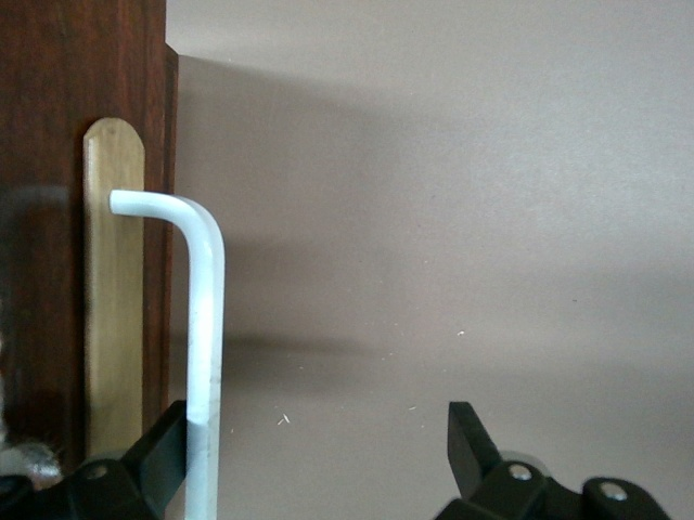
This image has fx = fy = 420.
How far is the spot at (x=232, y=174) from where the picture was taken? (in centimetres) Approximately 27.3 cm.
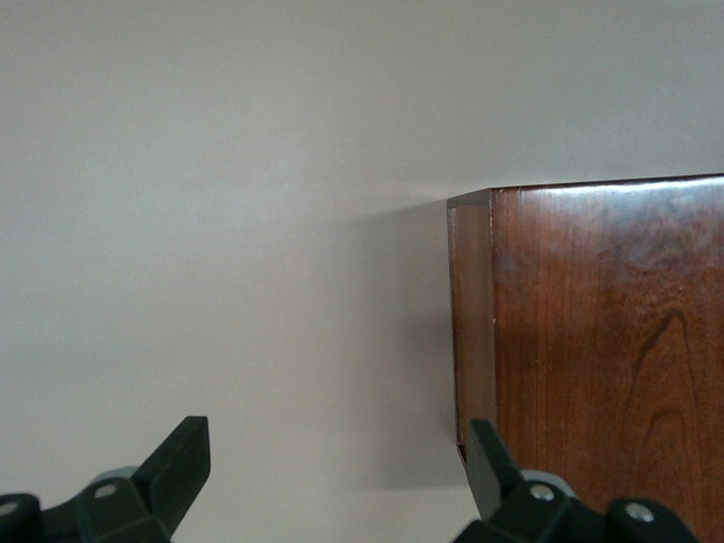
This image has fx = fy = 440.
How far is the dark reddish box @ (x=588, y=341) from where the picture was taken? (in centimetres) Approximately 38.2 cm.
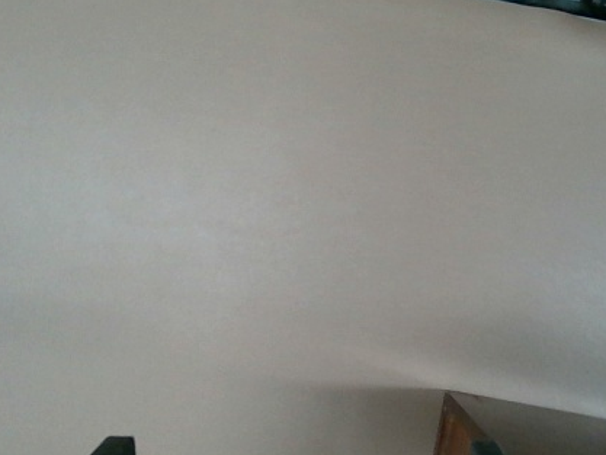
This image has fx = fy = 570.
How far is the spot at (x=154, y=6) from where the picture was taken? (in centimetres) Approximately 53.2 cm.
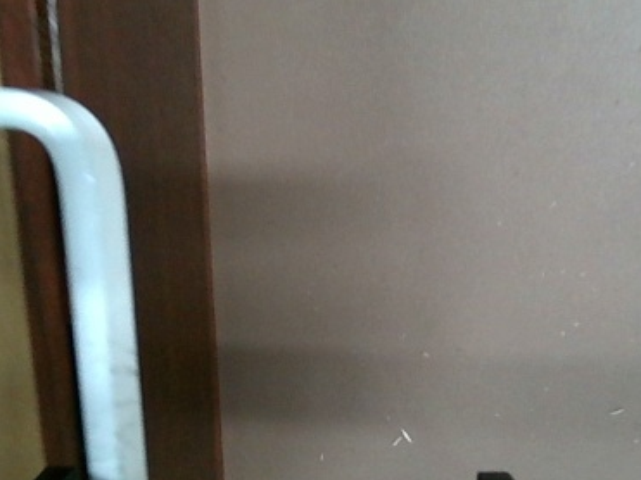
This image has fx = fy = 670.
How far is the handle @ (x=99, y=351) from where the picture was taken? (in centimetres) Approximately 13.9 cm.
